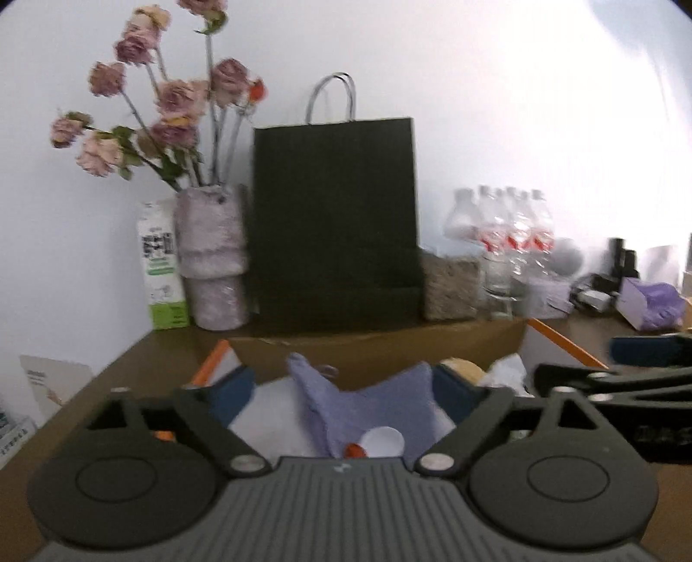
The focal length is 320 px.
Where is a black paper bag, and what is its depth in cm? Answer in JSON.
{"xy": [335, 234], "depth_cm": 48.2}
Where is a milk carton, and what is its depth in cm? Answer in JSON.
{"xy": [167, 303], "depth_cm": 52.4}
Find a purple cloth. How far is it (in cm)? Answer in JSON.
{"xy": [400, 403], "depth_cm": 22.8}
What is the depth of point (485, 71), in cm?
50.4
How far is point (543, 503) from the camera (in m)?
0.039
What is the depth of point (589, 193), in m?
0.567
